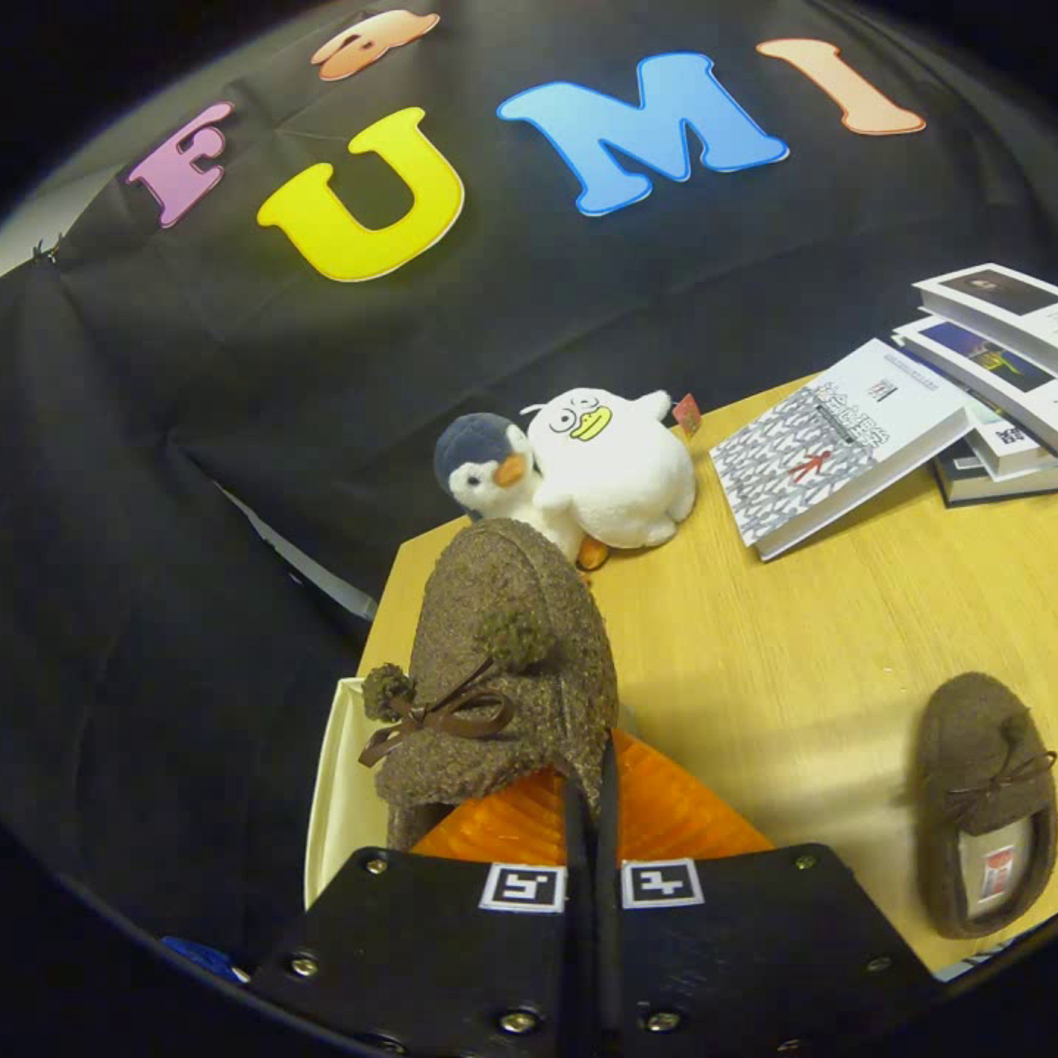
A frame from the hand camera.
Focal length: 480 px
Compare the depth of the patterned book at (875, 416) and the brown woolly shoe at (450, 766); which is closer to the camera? the brown woolly shoe
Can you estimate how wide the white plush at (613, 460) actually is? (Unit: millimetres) approx. 148 mm
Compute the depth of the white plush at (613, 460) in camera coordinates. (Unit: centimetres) approx. 45.2 cm
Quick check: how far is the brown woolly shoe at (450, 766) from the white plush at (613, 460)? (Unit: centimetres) approx. 38.4 cm
